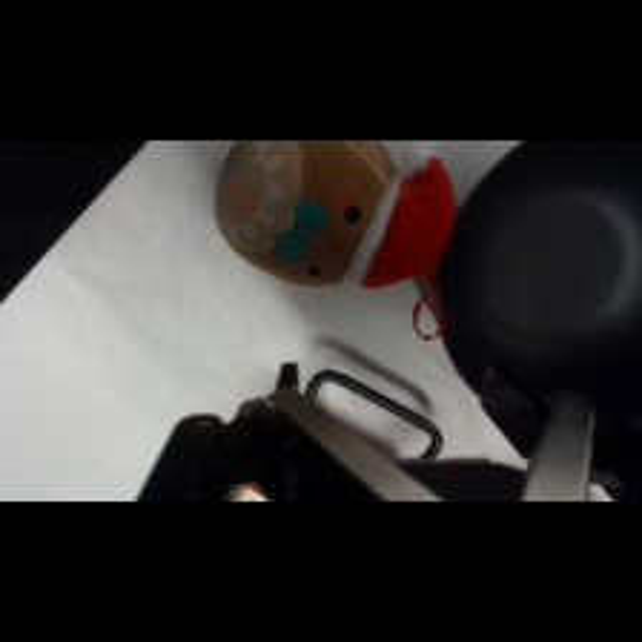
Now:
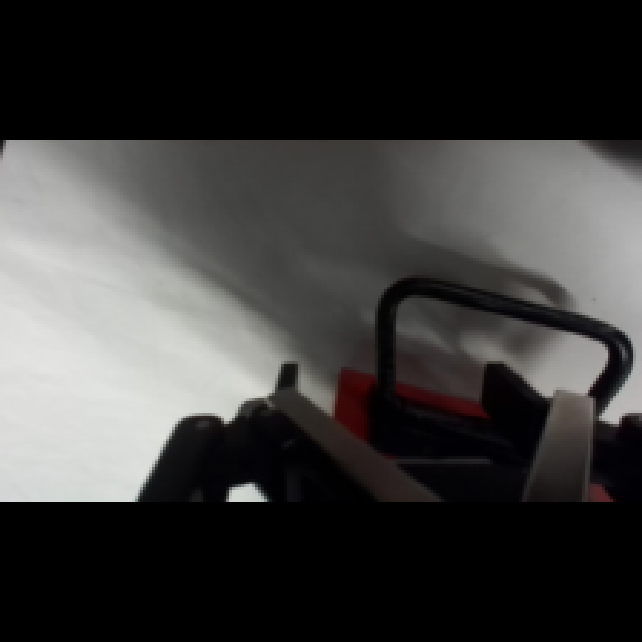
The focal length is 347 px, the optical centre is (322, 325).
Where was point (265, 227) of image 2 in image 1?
[244, 319]
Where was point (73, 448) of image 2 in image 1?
[56, 427]
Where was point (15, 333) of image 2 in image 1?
[41, 336]
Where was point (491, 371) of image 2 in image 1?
hidden
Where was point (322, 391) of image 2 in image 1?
hidden
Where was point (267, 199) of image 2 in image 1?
[251, 304]
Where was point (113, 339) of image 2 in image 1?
[116, 359]
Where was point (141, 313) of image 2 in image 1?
[144, 348]
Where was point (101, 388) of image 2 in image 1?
[95, 389]
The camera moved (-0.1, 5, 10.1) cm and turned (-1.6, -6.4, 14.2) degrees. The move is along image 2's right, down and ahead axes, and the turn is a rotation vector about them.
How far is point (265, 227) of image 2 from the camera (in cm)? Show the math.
Match in image 1: (244, 319)
Lens distortion: small
Without the rotation = (244, 319) rotated by (1.6, 6.4, -14.2) degrees = (283, 324)
Shift in y = 324 − 227 = 97 px
Pixels from centre = 324 − 325 = -1 px
Depth = (focal length × move down − pixels from centre × move ahead) ÷ shift = (347 × 5 − (-1) × 10.1) ÷ 97 = (1735 − (-10.1)) ÷ 97 = 1745.1 ÷ 97 = 18.0 cm
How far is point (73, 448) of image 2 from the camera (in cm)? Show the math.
Match in image 1: (56, 427)
Lens distortion: small
Without the rotation = (56, 427) rotated by (1.6, 6.4, -14.2) degrees = (143, 463)
Shift in x = 143 − 73 = 70 px
Pixels from centre = 143 − 322 = -179 px
Depth = (focal length × move right − pixels from centre × move ahead) ÷ shift = (347 × (-0.1) − (-179) × 10.1) ÷ 70 = (-34.7 − (-1807.9)) ÷ 70 = 1773.2 ÷ 70 = 25.3 cm
